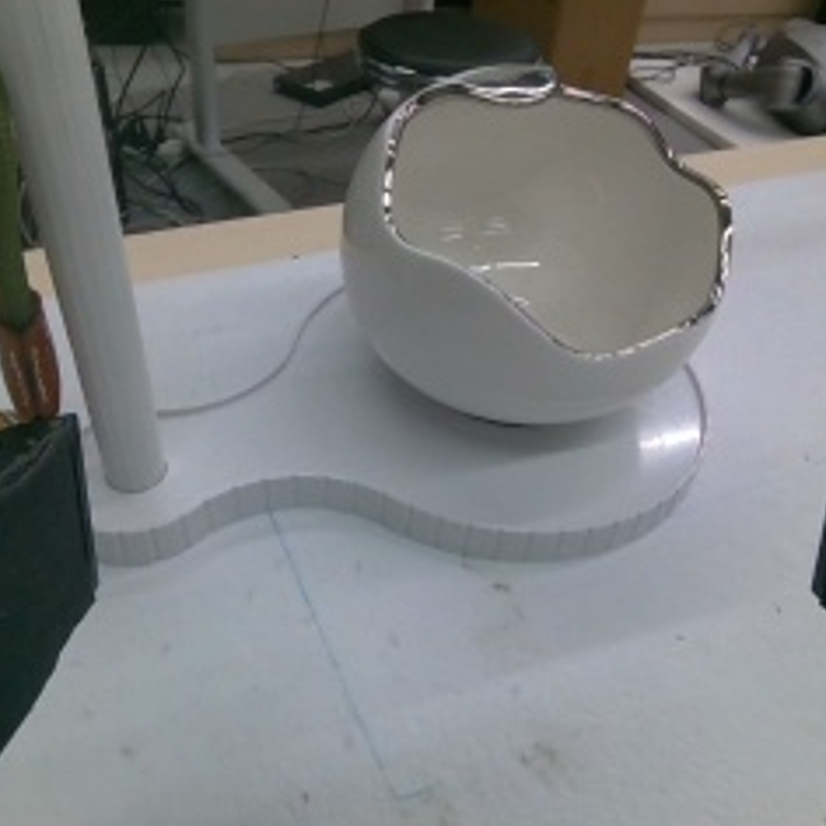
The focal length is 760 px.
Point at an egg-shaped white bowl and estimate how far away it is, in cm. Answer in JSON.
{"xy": [533, 229], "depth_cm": 31.7}
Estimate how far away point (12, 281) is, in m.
0.191
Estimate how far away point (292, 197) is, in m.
1.778
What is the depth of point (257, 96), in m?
2.256
